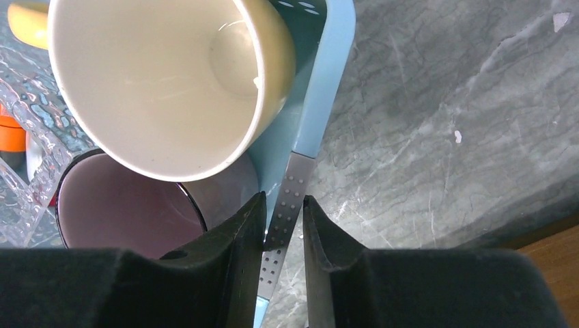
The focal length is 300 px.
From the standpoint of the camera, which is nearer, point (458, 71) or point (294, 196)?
point (294, 196)

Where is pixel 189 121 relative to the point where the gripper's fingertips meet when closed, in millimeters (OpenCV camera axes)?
(-48, -40, 2)

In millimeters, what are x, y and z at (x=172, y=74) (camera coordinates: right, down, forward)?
(-66, -48, 159)

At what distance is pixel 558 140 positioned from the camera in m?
0.17

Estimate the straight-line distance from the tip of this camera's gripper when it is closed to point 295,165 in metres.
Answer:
0.03

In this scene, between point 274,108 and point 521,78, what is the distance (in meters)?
0.14

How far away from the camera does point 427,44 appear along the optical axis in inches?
6.69

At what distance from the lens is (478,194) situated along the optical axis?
189 millimetres

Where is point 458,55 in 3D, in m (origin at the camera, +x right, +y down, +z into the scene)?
(0.094, -0.061, 0.168)

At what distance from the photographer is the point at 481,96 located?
6.76 inches

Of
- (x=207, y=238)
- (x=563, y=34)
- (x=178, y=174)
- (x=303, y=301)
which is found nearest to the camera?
(x=207, y=238)

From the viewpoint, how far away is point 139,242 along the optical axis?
0.638 feet

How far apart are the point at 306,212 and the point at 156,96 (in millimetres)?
93

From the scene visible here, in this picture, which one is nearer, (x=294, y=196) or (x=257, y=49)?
(x=257, y=49)

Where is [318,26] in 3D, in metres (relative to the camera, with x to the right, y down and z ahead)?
(0.014, -0.083, 0.180)

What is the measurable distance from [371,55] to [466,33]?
0.172ft

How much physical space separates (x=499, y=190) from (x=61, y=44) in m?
0.23

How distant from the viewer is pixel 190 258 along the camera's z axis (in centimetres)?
6.9

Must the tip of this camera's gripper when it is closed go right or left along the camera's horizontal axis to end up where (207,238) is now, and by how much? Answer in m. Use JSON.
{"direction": "left", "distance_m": 0.020}

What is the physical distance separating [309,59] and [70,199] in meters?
0.16

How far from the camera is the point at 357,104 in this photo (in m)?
0.19

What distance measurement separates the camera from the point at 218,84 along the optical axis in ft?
0.66

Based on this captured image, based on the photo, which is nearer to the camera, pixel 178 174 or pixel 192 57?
pixel 178 174

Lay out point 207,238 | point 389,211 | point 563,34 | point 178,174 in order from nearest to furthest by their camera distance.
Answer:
point 207,238 → point 178,174 → point 563,34 → point 389,211

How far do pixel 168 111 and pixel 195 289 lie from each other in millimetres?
118

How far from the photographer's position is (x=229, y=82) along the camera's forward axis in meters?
0.20

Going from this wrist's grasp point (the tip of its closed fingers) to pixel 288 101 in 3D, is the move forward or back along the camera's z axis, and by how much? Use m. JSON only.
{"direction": "forward", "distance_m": 0.054}
